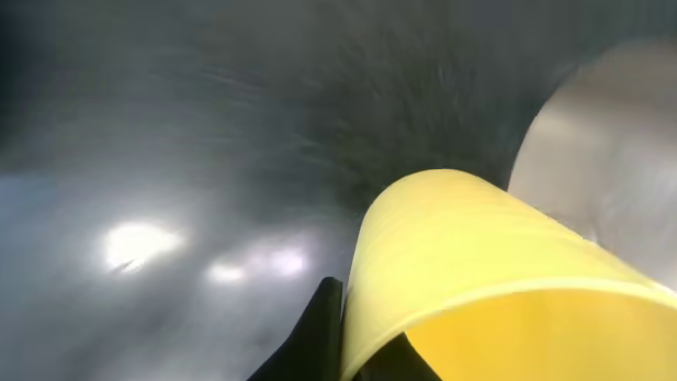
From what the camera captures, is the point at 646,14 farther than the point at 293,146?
Yes

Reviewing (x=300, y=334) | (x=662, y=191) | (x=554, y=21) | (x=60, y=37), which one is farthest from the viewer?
(x=662, y=191)

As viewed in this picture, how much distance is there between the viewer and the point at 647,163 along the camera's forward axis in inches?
9.16

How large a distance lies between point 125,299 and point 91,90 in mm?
107

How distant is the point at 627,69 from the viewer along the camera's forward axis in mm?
220

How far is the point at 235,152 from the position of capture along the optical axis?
185 millimetres

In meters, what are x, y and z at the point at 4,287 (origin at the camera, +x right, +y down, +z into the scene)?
(-0.168, 0.049, 0.173)

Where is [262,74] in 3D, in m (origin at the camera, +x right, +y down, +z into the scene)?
(-0.039, -0.060, 0.182)

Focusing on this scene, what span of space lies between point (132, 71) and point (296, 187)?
0.324ft

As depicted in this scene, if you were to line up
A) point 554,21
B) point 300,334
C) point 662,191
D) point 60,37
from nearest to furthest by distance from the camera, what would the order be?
1. point 300,334
2. point 60,37
3. point 554,21
4. point 662,191

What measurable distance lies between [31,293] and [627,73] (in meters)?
0.358

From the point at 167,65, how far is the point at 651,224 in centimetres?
31.1

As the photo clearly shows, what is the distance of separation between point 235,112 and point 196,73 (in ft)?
0.087

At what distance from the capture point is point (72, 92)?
166mm

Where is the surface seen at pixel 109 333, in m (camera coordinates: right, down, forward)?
(-0.122, 0.076, 0.184)

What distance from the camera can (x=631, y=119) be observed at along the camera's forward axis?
22.6 centimetres

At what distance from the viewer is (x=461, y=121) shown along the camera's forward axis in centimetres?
20.5

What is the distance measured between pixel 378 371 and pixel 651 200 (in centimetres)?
26.6

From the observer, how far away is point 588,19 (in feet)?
0.689

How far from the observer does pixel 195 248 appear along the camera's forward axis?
187 millimetres

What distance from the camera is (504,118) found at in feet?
0.688

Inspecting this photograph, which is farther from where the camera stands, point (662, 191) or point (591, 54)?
point (662, 191)
